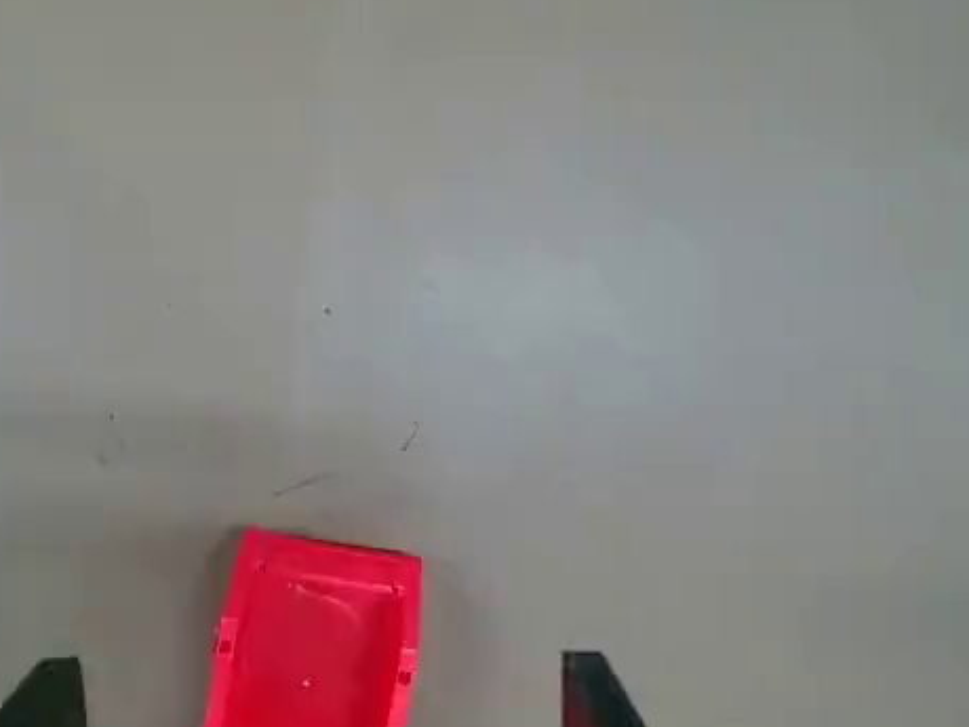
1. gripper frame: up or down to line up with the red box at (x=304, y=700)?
Down.
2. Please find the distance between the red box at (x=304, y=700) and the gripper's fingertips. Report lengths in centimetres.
Roughly 40.6 centimetres.
